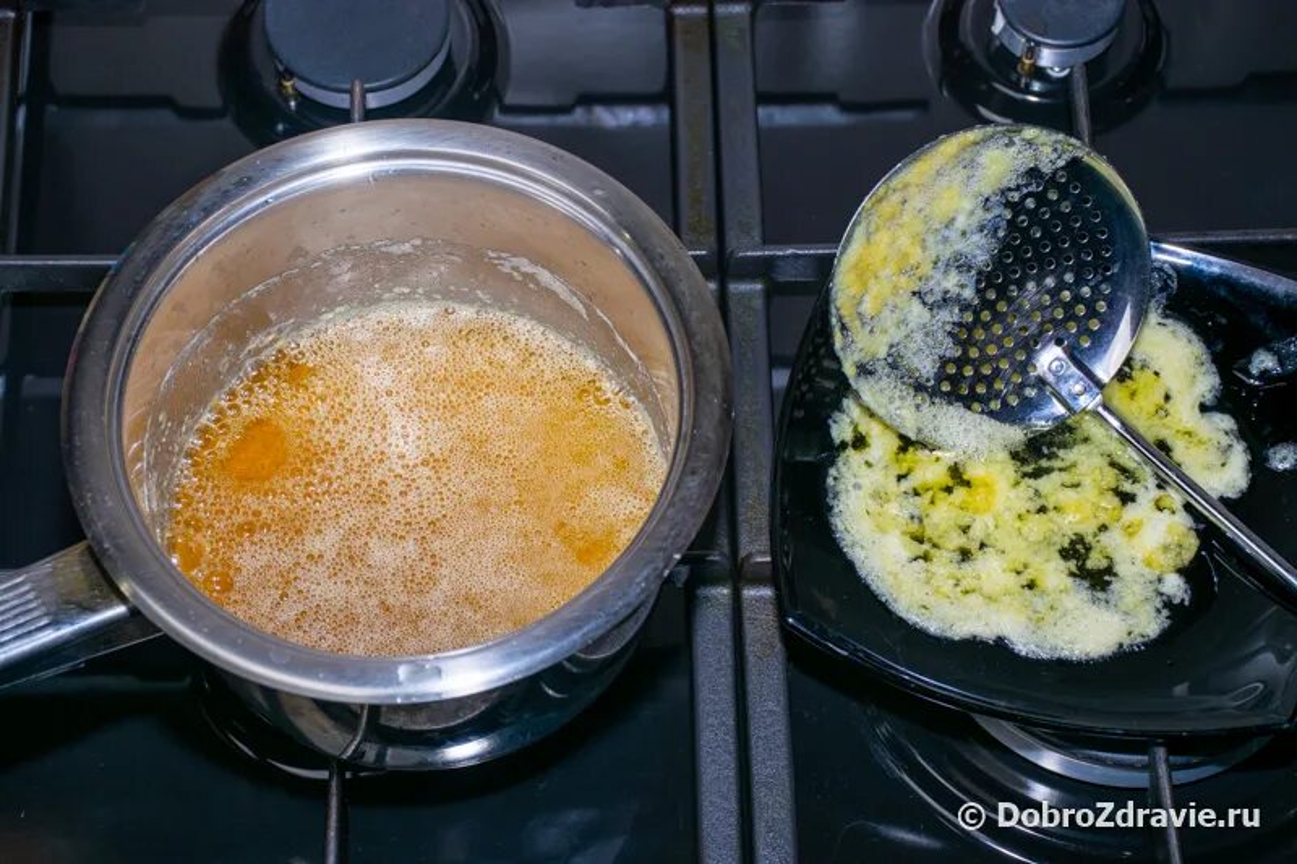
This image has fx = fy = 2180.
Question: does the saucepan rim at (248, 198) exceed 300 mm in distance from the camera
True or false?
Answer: true

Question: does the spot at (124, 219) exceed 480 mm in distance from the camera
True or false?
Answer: true

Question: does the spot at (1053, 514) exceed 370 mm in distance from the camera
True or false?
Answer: true

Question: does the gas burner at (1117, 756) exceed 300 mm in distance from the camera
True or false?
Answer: true

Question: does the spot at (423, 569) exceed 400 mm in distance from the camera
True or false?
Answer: true

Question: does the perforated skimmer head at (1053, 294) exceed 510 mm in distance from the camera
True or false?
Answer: true

